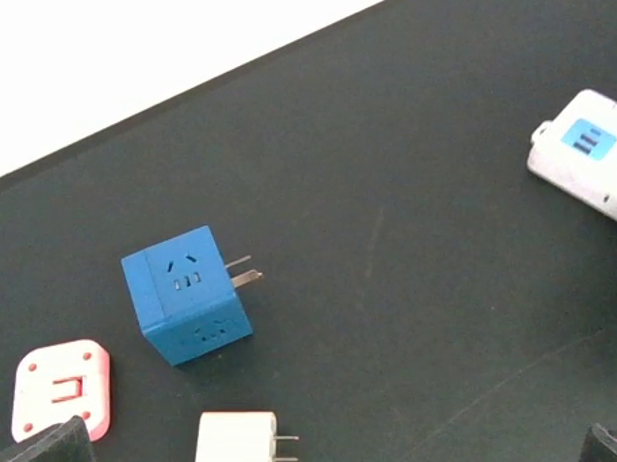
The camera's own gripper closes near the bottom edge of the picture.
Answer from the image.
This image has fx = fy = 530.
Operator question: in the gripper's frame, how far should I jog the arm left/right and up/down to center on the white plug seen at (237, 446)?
left 5.7cm; down 14.7cm

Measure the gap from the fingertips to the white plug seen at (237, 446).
22.3cm

